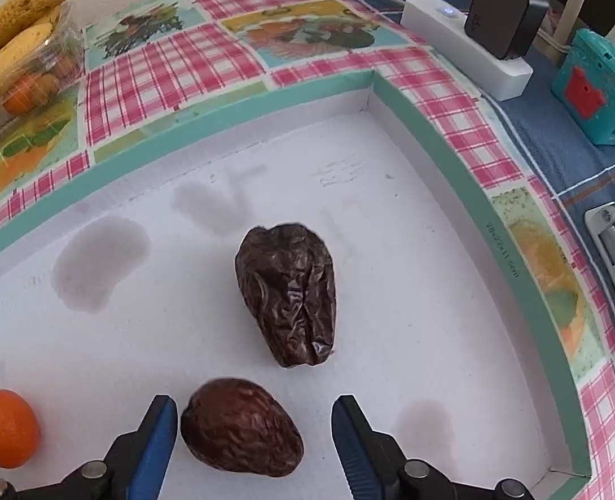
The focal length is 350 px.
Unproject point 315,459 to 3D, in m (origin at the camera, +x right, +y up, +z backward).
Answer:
(0.006, -0.083, -0.121)

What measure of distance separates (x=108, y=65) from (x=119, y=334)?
0.243 meters

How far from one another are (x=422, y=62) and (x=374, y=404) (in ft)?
0.746

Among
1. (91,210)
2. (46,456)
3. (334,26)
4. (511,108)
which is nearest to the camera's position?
(46,456)

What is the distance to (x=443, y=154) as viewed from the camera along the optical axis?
158mm

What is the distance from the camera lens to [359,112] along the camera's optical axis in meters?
0.194

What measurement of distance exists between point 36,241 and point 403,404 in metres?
0.208

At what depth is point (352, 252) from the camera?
159 millimetres

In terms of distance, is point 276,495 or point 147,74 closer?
point 276,495

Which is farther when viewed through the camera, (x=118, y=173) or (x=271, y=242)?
(x=118, y=173)

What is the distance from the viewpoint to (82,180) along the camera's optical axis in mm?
145

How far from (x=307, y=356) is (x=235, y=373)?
0.034 meters

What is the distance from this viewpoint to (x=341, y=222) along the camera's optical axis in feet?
0.541

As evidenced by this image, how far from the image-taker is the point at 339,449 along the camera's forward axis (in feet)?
0.327

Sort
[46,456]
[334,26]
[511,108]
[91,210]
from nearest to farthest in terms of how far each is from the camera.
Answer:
1. [46,456]
2. [91,210]
3. [511,108]
4. [334,26]

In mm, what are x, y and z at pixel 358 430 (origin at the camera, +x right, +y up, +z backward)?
(16, -51, -89)

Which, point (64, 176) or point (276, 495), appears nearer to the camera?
point (276, 495)

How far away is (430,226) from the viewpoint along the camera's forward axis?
0.167m

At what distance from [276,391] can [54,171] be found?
0.191 metres

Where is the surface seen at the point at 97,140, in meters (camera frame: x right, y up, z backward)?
(-0.128, 0.077, -0.185)

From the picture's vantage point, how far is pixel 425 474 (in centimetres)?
6.9

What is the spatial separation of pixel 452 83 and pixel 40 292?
0.959ft

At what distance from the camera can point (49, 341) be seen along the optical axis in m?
0.136
